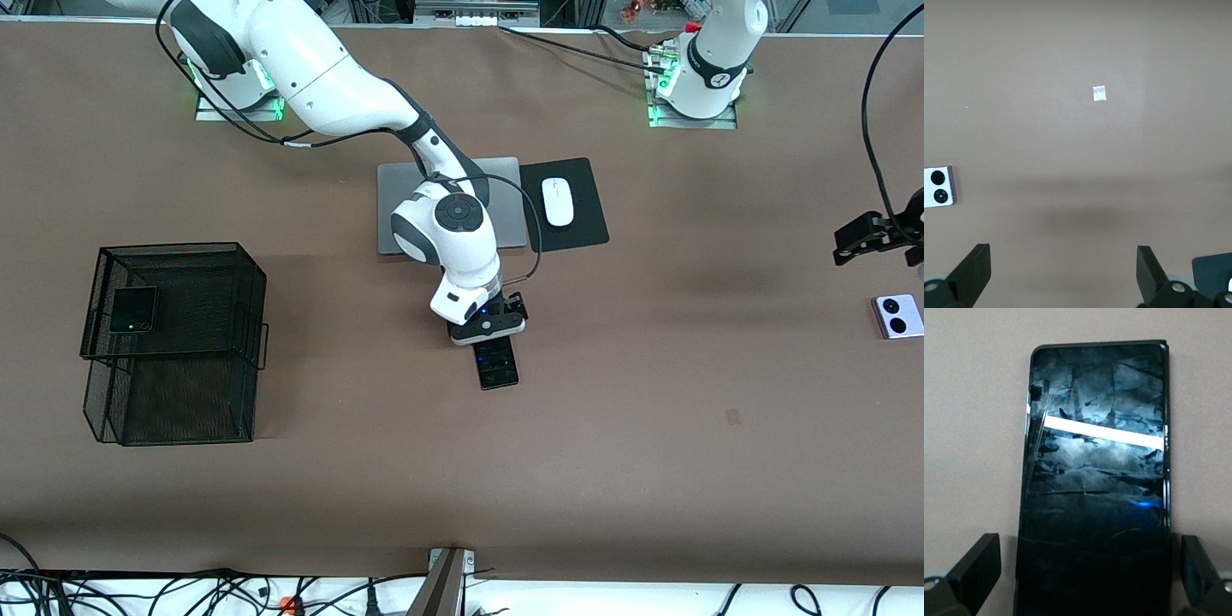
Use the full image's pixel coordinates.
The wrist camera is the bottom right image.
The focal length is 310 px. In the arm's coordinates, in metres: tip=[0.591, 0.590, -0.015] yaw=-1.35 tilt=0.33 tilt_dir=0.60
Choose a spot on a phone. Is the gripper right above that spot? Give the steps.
Phone: pixel (1095, 462)
Where the gripper would land: (1093, 543)
Offset right in the image ≈ 0.005 m
Offset up in the image ≈ 0.041 m
Image right, in the arm's axes = (cos(yaw), sin(yaw)) = (cos(-1.35), sin(-1.35)) = (0.219, -0.976)
Image up, in the arm's axes = (-sin(yaw), cos(yaw)) = (0.976, 0.219)
Move = offset right × image right + offset up × image up = 0.005 × (0.219, -0.976) + 0.041 × (0.976, 0.219) = (0.041, 0.004) m
Goal = tip + move = (0.591, 0.590) + (0.041, 0.004) = (0.632, 0.594) m
Length of the move = √(0.041² + 0.004²) = 0.041 m
Lined up (within 0.02 m)? 0.041 ≥ 0.02, so no
